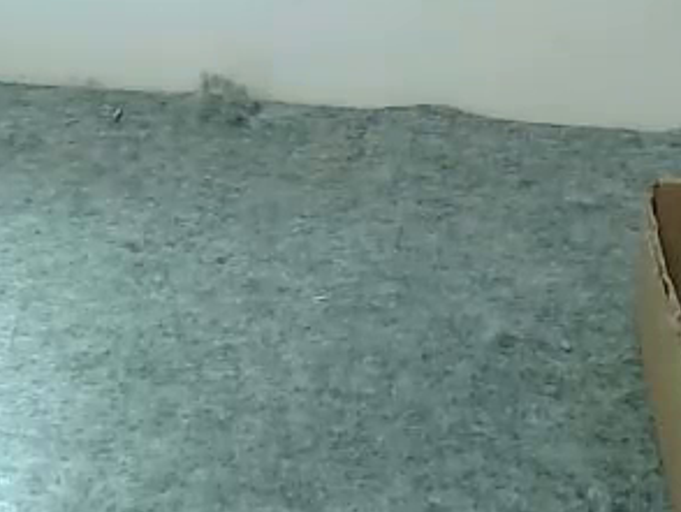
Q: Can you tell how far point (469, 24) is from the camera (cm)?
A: 60.8
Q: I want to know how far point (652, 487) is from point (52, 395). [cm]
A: 23.5
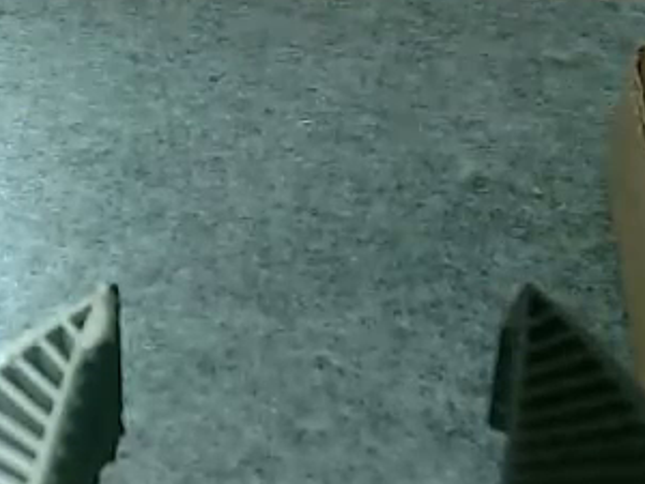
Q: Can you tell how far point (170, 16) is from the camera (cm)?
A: 51.7
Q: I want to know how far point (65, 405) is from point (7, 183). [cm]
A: 33.0
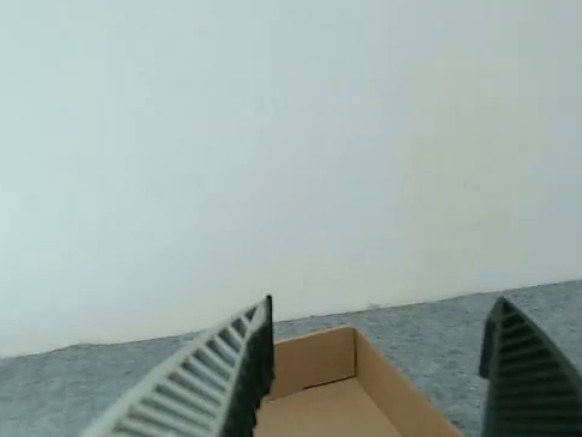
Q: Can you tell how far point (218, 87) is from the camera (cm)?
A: 57.1
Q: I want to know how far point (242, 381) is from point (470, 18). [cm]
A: 56.1
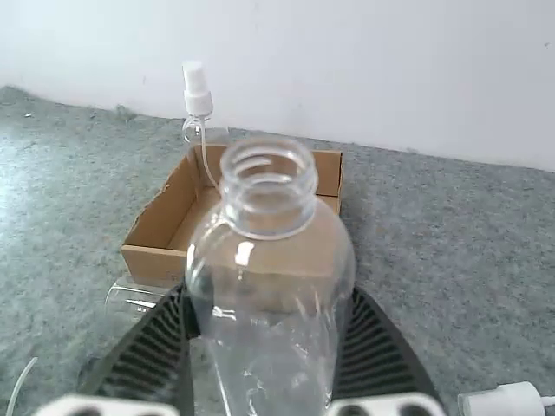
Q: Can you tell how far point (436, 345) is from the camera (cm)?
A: 26.4
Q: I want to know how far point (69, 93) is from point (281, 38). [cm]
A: 35.5
